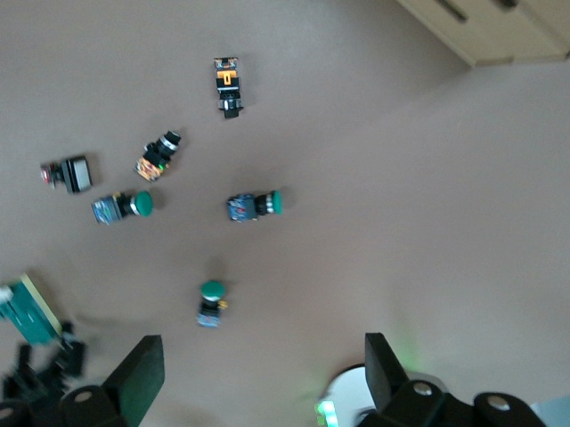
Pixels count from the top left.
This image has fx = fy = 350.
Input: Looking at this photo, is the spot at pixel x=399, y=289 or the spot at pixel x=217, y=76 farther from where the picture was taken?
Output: The spot at pixel x=399, y=289 is more distant.
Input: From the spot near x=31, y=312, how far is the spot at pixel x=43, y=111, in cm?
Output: Around 32.8 cm, point to point.
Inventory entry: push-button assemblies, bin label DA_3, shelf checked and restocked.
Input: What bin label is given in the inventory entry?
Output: DA_3
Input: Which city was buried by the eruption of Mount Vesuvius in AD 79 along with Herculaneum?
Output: Pompeii was buried by that eruption.
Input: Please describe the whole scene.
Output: Six small parts with dark bodies lie spread out on a smooth grey surface, mostly in the left half and middle of the view. Dark gripper parts reach in along the bottom, with a larger teal object at the left edge. A pale beige object with dark slots shows in the top right corner.
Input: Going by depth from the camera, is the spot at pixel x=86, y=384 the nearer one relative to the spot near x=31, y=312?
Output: No.
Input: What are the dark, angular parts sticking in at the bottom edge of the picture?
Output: The gripper's jaws
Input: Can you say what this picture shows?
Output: It shows several small electronic-looking parts, some with round teal tops, scattered on a plain grey surface and seen from a camera above a gripper.
